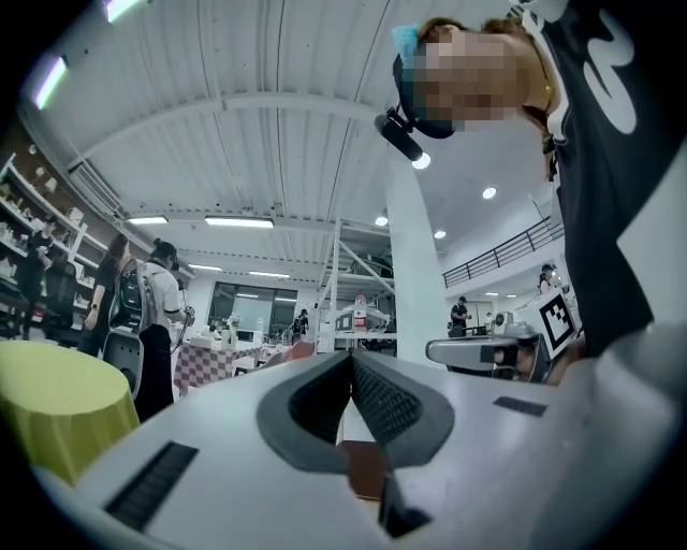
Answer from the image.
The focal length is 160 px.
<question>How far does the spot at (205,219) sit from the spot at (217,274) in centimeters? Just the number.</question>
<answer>316</answer>
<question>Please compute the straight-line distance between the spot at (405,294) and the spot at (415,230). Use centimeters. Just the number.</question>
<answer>49</answer>
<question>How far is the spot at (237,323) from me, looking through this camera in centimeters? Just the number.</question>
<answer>144</answer>
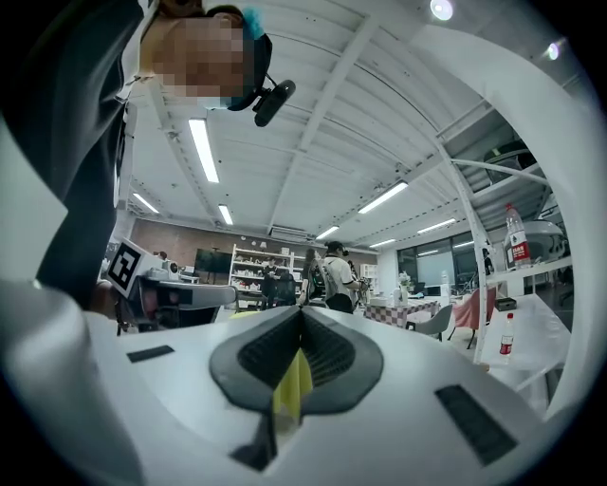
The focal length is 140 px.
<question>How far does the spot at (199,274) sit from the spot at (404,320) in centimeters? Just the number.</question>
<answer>549</answer>
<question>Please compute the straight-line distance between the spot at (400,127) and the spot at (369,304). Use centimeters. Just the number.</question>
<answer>241</answer>
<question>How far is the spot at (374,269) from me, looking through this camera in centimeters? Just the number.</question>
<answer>559</answer>
